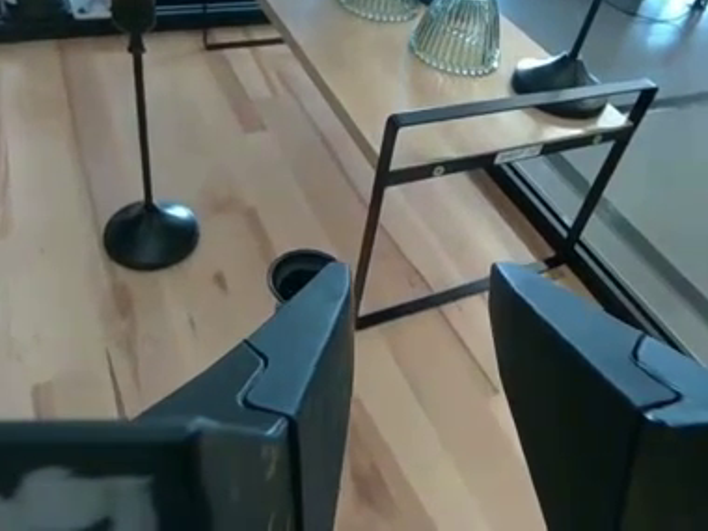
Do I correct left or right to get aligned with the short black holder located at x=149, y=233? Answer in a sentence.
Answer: The answer is left.
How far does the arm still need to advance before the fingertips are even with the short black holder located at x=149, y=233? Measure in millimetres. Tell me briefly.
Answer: Approx. 311 mm.
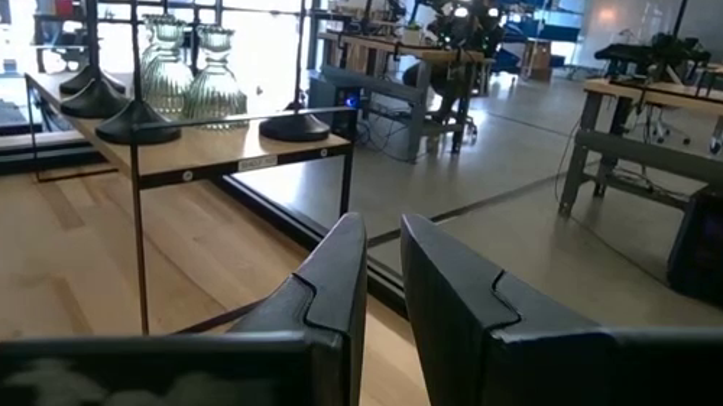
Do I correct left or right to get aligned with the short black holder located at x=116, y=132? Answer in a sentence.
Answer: The answer is left.
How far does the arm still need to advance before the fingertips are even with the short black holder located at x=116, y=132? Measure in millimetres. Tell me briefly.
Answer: Approx. 265 mm.
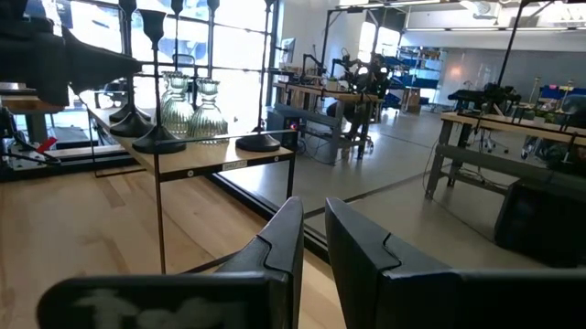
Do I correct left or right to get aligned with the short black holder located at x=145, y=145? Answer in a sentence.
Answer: The answer is left.
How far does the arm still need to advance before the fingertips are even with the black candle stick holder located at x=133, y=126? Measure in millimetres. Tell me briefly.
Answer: Approx. 339 mm.
